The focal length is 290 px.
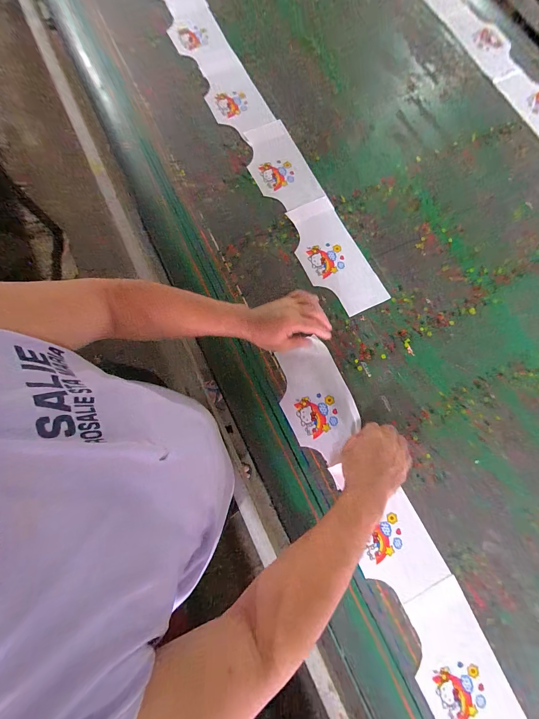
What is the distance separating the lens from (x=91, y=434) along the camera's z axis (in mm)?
285

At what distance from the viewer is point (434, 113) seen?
2.437 feet

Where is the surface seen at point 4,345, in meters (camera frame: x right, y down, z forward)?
(-0.228, -0.012, 0.252)

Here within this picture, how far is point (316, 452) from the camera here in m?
0.551

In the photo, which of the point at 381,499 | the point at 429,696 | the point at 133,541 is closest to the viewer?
the point at 133,541

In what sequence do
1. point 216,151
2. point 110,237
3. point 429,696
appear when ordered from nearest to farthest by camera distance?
1. point 429,696
2. point 216,151
3. point 110,237

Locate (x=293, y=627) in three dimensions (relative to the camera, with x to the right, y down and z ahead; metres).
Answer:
(0.027, 0.305, 0.334)

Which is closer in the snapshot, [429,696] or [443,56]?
[429,696]

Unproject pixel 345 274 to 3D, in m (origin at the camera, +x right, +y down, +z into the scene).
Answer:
(0.166, -0.185, 0.637)

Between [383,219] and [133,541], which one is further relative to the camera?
[383,219]

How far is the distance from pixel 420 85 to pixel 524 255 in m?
0.525

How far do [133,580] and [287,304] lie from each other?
42.6 cm

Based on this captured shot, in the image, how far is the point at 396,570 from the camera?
1.713ft

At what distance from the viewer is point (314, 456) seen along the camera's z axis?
550 mm

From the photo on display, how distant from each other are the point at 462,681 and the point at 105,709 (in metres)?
0.587

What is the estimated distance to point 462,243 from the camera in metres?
0.657

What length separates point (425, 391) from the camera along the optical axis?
23.16 inches

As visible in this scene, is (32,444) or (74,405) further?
(74,405)

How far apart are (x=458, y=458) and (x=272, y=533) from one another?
0.380 meters

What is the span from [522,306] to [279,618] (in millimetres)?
727

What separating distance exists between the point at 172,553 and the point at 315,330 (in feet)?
1.253

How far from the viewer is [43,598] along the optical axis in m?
0.192

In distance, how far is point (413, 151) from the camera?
0.723 metres
